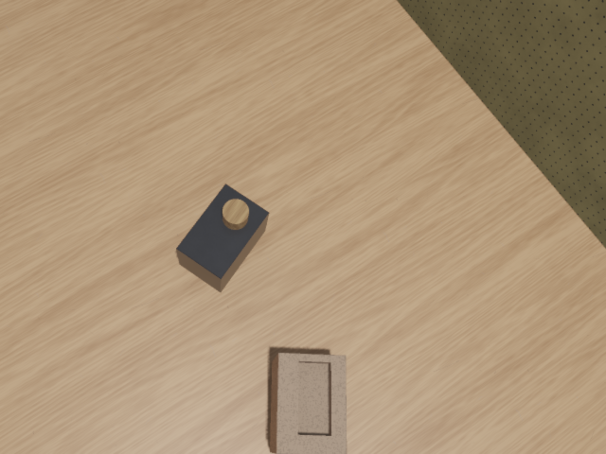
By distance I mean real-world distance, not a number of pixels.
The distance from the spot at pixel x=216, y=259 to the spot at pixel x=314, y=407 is 5 inches.
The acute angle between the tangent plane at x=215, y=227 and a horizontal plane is 0 degrees.
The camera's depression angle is 70 degrees.
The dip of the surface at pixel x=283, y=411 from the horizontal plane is 0 degrees.
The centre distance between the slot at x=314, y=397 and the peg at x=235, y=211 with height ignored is 5 inches.
